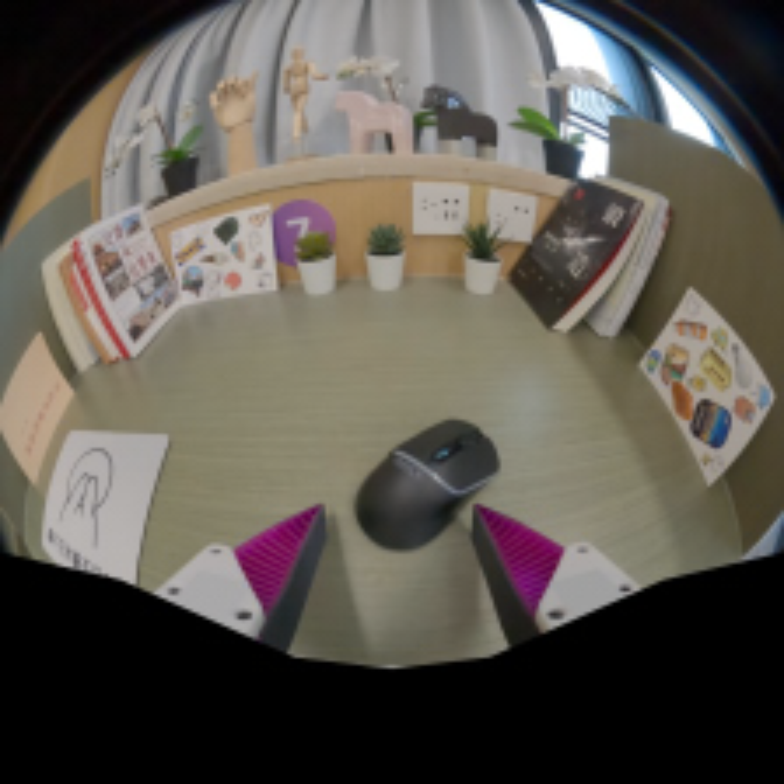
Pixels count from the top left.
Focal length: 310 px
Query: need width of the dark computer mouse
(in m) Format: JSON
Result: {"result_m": 0.06}
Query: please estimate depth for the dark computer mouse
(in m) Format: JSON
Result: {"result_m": 0.18}
